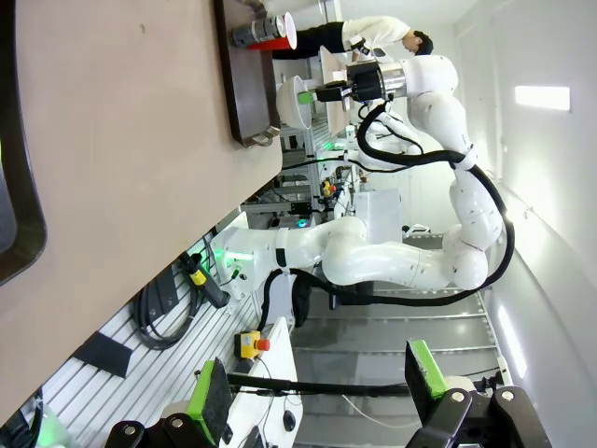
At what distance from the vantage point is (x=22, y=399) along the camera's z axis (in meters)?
0.238

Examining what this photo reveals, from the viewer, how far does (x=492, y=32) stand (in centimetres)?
303.3

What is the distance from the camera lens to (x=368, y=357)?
10.549ft

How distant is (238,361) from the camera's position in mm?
964

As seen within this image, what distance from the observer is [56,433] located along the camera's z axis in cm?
39.8

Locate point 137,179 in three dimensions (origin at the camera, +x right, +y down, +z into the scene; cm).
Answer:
(-24.5, -8.2, 49.9)

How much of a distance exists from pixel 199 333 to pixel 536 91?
3385mm

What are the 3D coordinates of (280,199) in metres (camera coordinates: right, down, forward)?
(-0.077, -0.230, 2.425)

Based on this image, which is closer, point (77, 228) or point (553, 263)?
point (77, 228)

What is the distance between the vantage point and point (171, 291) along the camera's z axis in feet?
2.166

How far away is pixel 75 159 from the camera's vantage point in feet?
1.160

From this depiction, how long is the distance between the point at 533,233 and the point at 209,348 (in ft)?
10.471

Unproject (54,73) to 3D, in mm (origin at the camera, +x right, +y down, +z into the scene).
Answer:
(-277, -185, 297)

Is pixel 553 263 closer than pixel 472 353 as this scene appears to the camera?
Yes

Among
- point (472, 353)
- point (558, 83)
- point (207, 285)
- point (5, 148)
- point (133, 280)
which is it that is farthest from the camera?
point (472, 353)

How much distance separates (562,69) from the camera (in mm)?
1939

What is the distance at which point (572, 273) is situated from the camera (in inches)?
80.04

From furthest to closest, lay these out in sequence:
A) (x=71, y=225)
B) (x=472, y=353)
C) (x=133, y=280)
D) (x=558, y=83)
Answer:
(x=472, y=353)
(x=558, y=83)
(x=133, y=280)
(x=71, y=225)

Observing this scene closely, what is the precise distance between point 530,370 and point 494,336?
2.418 feet

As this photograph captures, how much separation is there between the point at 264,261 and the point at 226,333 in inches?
9.74

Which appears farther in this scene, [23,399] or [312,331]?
[312,331]

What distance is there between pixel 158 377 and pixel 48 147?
20.39 inches

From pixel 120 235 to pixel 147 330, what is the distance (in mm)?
238
